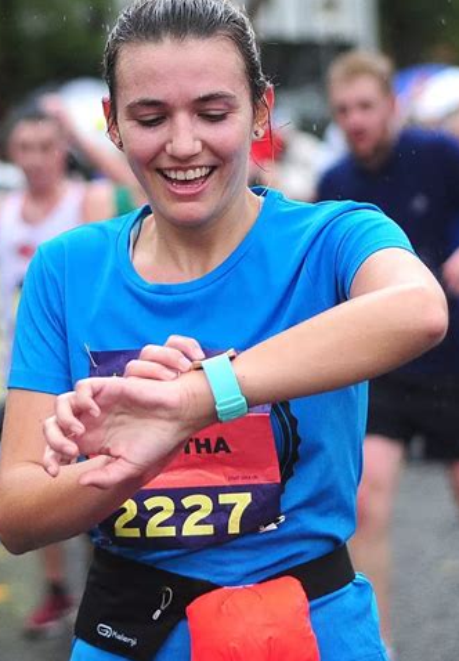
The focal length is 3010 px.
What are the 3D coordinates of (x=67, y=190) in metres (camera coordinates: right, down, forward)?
(-0.65, -0.57, 12.14)

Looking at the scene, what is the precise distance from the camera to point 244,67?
416 cm

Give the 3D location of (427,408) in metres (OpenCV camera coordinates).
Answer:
(0.66, 0.26, 10.08)

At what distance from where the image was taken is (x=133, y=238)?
4.46 meters

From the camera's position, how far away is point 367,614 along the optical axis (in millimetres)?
4485

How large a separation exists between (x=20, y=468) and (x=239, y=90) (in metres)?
0.60

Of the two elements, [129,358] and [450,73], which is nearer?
[129,358]

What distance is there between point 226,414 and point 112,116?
766 mm

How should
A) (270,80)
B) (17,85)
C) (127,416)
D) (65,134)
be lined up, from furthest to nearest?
1. (17,85)
2. (65,134)
3. (270,80)
4. (127,416)

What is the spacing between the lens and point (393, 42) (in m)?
59.1

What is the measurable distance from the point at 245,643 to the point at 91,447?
0.59 m

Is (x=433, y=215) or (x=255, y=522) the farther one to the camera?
(x=433, y=215)

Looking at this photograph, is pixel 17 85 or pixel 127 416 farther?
pixel 17 85

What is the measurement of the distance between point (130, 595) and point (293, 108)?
32178mm

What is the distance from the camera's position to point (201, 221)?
4149 mm

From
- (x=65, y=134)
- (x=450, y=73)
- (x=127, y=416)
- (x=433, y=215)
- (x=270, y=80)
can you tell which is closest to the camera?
(x=127, y=416)

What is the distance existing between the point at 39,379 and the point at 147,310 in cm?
19

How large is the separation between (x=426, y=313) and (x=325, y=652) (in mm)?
750

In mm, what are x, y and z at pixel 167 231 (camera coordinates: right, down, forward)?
(-88, -141, 4289)

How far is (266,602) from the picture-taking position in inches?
164

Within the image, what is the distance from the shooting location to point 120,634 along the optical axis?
4369 millimetres

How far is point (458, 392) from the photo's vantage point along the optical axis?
10190 mm

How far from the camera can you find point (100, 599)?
14.6 feet
